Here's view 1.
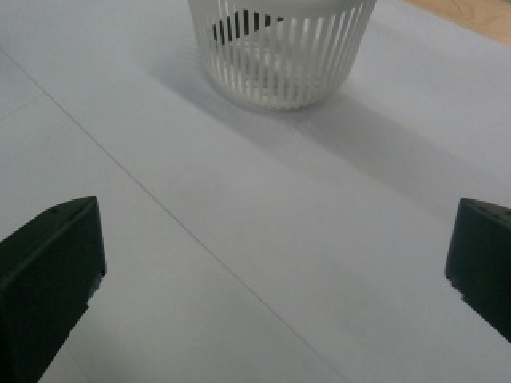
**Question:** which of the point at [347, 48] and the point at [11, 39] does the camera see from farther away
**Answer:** the point at [11, 39]

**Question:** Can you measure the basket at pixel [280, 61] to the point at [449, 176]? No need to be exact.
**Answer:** 14 cm

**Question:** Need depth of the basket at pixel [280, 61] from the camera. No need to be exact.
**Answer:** 22 cm

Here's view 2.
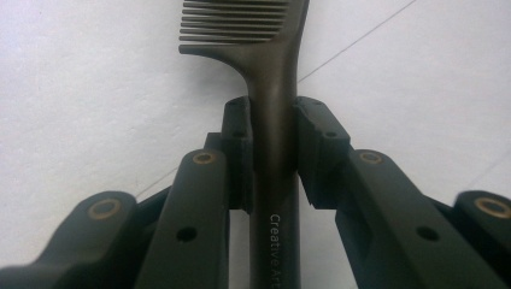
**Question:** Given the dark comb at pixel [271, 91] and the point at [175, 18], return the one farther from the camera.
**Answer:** the point at [175, 18]

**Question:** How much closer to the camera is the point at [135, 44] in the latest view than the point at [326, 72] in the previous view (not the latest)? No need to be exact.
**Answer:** 12 cm

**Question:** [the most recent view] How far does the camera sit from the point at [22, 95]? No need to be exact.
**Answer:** 12 cm

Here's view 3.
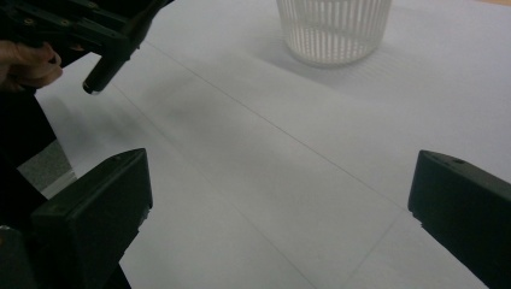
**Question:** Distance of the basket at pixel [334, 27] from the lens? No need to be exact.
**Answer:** 27 cm

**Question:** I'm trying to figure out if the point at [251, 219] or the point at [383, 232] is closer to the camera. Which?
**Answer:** the point at [383, 232]

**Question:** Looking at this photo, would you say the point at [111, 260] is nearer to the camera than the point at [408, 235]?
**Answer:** yep

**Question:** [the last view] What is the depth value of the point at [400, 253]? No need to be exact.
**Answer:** 19 cm

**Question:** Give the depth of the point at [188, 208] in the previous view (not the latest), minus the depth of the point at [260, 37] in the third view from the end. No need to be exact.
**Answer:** -15 cm

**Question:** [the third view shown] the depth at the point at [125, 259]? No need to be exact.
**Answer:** 24 cm

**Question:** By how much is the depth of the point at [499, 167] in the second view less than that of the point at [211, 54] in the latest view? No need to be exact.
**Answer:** 27 cm

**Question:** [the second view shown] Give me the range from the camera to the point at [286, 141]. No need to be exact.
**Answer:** 10 cm

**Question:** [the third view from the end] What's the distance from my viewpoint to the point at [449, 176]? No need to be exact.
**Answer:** 24 cm

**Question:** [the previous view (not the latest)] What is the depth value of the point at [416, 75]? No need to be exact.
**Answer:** 13 cm

